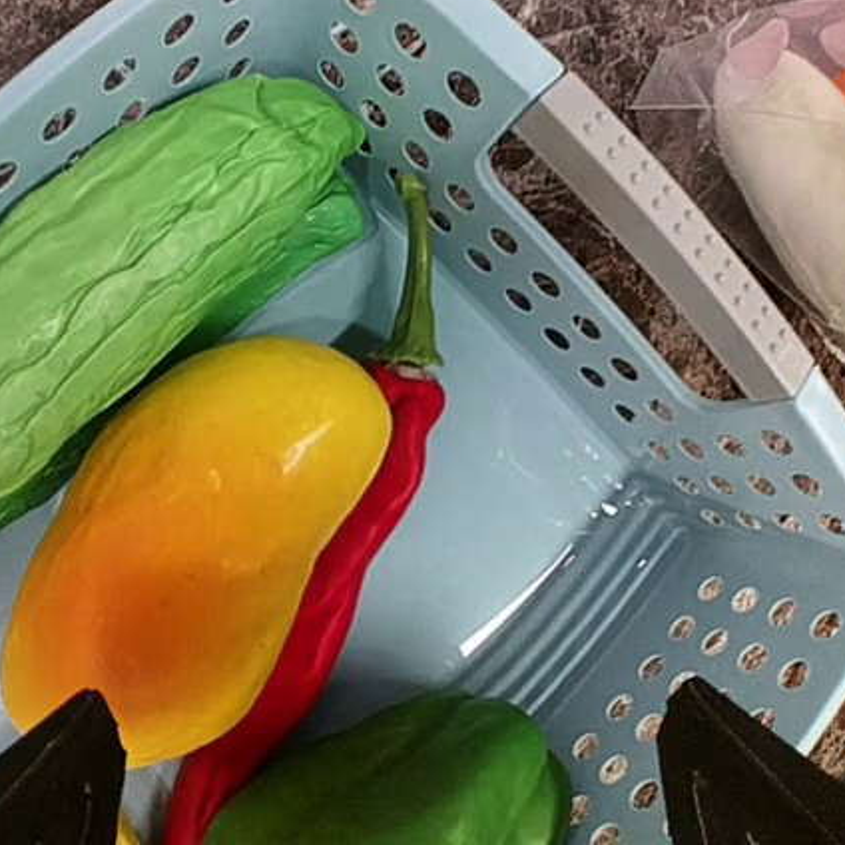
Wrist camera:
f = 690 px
**Question:** Give me the in-plane correction for aiming the gripper at the red chili @ (x=216, y=774).
**Answer:** 0.044 metres left, 0.068 metres down

**Question:** The light blue basket @ (x=618, y=535), relative to the gripper: left side or right side?
**Answer:** right

**Question:** Is the white radish @ (x=822, y=186) within a radius of 0.44 metres around the gripper fingertips? (Y/N)
**Answer:** Y

**Question:** Camera-to-red chili @ (x=216, y=774) range?
**Answer:** about 0.150 metres

**Question:** How far forward, along the gripper's axis, is the light blue basket @ (x=618, y=535) from the tips of the jaws?
**Answer:** about 0.098 metres

